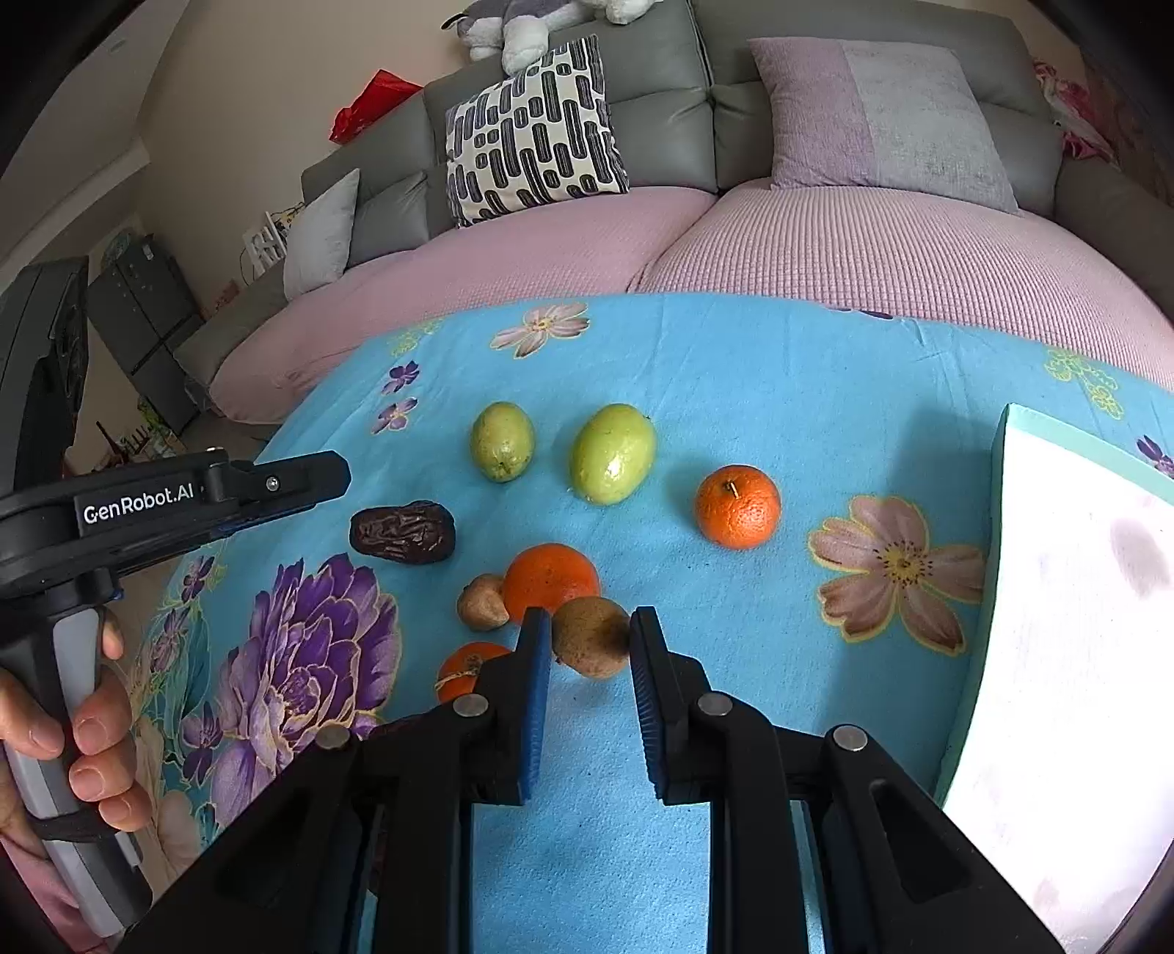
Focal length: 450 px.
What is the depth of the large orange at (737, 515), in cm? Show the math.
Physical span ~ 3.3 cm
Opposite edges: (737, 465), (737, 548)
Apparent span = 548 - 465 = 83 px
Distance = focal length * physical span / apparent span = 450 * 3.3 / 83 = 17.9 cm
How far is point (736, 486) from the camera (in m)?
0.17
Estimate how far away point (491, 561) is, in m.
0.21
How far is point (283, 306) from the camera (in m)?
1.25
